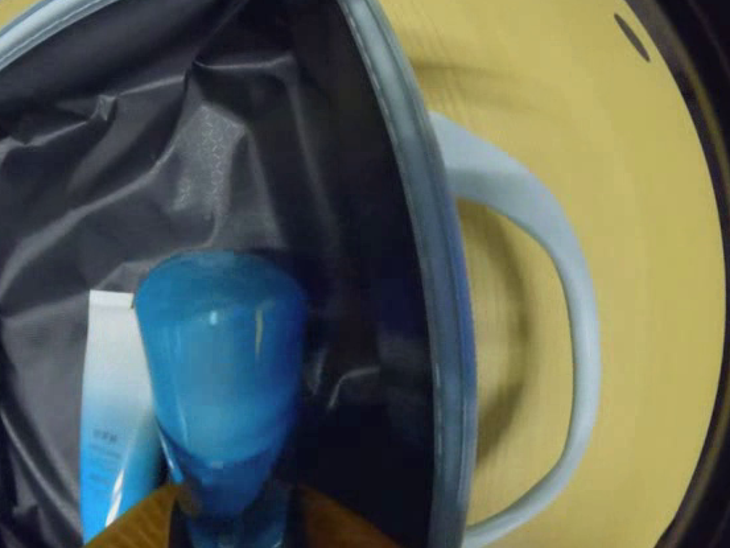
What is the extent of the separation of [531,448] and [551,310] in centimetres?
7.1

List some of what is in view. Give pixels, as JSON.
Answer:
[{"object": "suitcase", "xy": [431, 248]}, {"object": "blue bottle", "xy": [223, 380]}]

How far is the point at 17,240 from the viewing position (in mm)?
168

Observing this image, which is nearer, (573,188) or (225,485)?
(225,485)

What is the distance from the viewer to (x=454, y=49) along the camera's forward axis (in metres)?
0.166

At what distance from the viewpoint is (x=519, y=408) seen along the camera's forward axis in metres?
0.170

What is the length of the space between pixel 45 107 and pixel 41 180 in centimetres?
4.9

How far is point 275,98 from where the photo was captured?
168mm

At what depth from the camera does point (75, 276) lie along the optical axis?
6.64 inches

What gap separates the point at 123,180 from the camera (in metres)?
0.170

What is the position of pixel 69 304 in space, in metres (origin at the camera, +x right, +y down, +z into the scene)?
(-0.145, 0.016, 0.169)

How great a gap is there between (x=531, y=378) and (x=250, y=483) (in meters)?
0.125

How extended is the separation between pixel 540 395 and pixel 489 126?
0.429 ft

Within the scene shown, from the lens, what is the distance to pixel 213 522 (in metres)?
0.106

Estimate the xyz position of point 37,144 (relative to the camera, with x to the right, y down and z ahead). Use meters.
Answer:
(-0.174, -0.088, 0.171)

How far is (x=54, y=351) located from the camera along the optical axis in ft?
0.545

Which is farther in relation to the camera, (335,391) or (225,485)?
(335,391)
